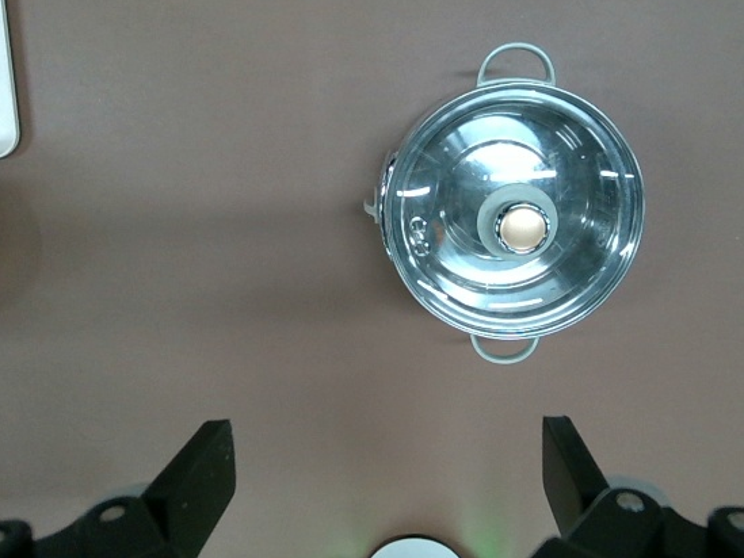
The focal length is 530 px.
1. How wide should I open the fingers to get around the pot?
Approx. 24.1 centimeters
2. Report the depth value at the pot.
Approx. 43.8 centimeters
